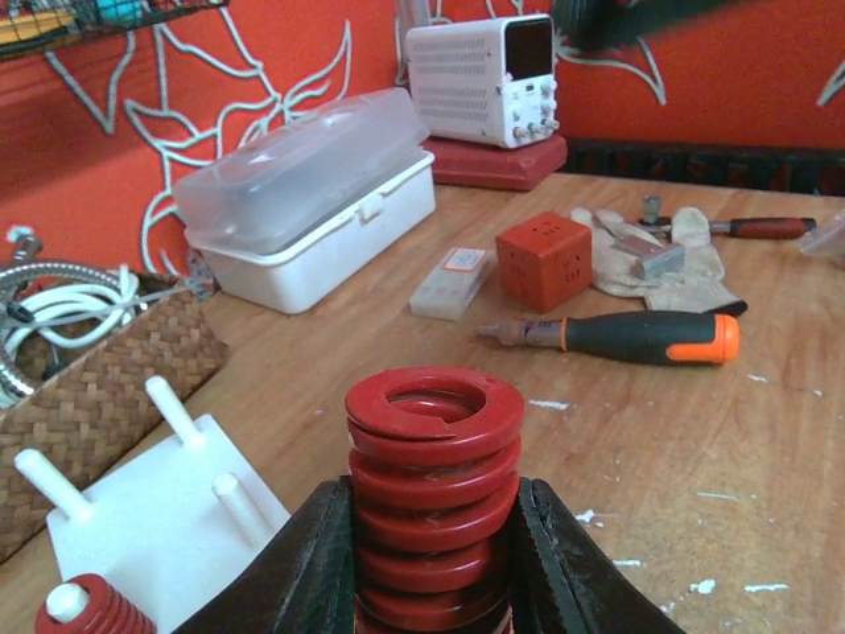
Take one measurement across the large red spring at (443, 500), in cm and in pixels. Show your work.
Real span ≈ 2.5 cm
Edge pixels: (354, 500), (514, 500)
Apparent span = 514 - 354 = 160 px
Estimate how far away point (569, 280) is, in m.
0.444
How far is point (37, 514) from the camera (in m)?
0.342
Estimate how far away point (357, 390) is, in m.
0.086
